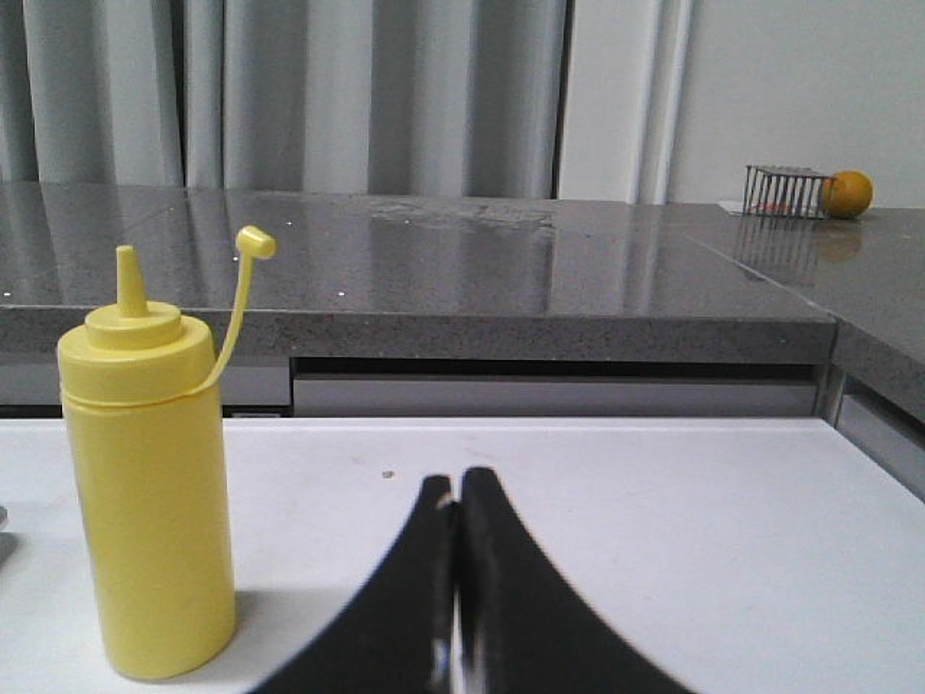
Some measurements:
Would a ruler show the orange ball as wider than 100 millimeters? Answer: no
what is distance of the orange ball to the camera Answer: 1041 millimeters, roughly.
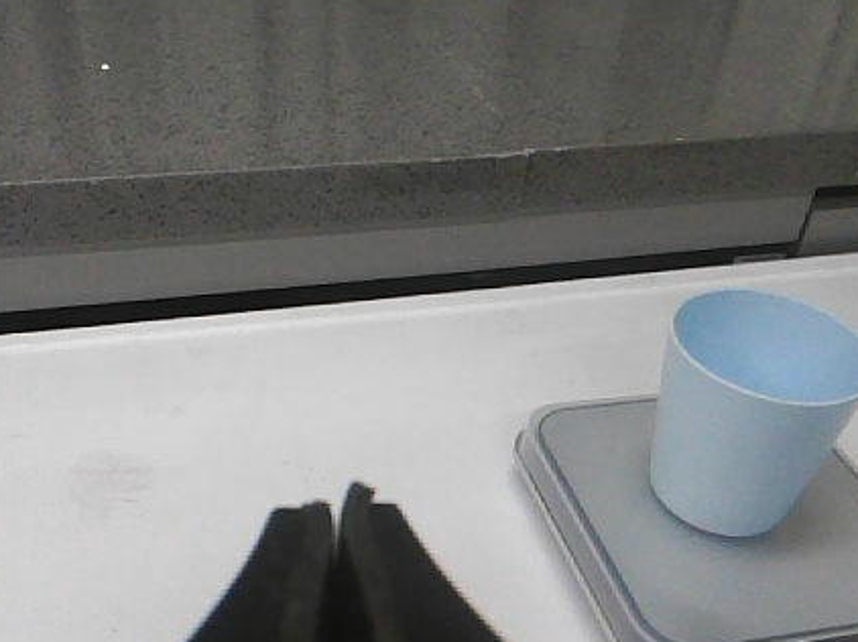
what is distance of the cup to the camera Answer: 370 millimeters, roughly.
